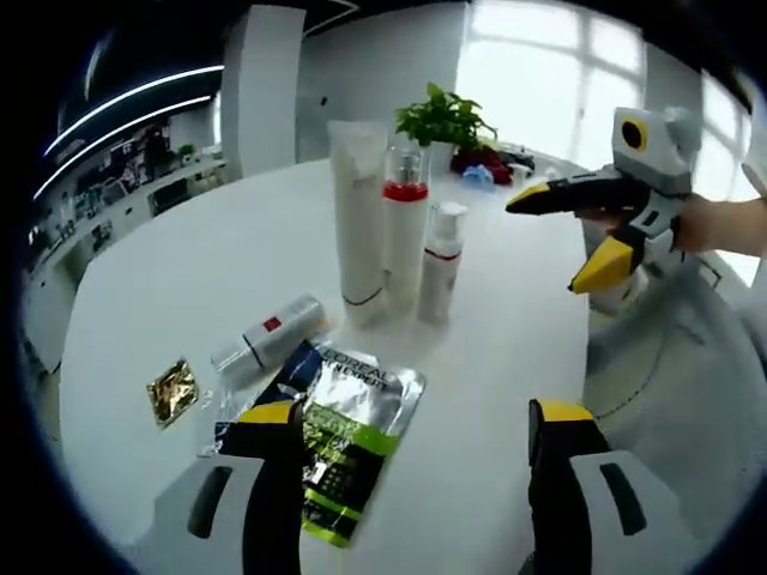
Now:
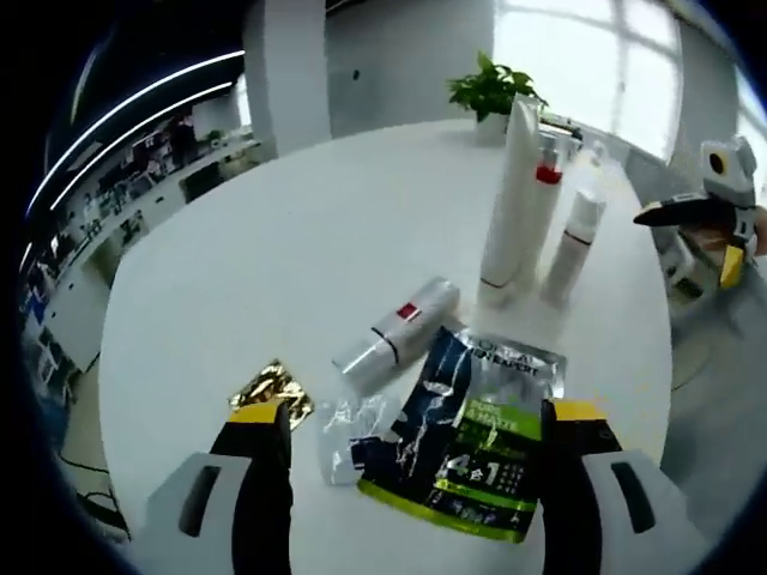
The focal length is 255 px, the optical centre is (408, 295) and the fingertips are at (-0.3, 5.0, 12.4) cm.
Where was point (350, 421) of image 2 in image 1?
[218, 408]
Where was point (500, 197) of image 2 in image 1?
[335, 215]
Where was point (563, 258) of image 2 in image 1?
[426, 274]
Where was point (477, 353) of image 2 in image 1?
[330, 365]
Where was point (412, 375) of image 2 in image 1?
[271, 377]
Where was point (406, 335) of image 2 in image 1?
[265, 343]
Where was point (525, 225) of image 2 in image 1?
[377, 244]
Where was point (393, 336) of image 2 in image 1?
[256, 343]
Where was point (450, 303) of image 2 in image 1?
[313, 318]
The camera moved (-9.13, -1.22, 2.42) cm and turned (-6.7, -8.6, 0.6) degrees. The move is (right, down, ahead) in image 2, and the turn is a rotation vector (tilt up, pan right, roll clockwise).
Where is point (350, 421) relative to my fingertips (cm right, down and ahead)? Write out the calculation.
Same point in image 1: (218, 408)
Lens distortion: too large to triangulate
Depth: about 16.4 cm
Right of the camera: about -4.2 cm
Down from the camera: about 9.0 cm
From the fingertips = (right, down, depth) - fingertips = (-4.2, 9.0, 16.4) - (-0.3, 5.0, 12.4) = (-3.9, 4.0, 4.0) cm
Between the fingers? no
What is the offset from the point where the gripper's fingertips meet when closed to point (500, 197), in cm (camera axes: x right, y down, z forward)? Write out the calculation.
Same point in image 1: (335, 215)
Lens distortion: too large to triangulate
Depth: about 15.6 cm
Right of the camera: about 6.3 cm
Down from the camera: about -6.7 cm
From the fingertips = (right, down, depth) - fingertips = (6.3, -6.7, 15.6) - (-0.3, 5.0, 12.4) = (6.6, -11.7, 3.2) cm
Between the fingers? no
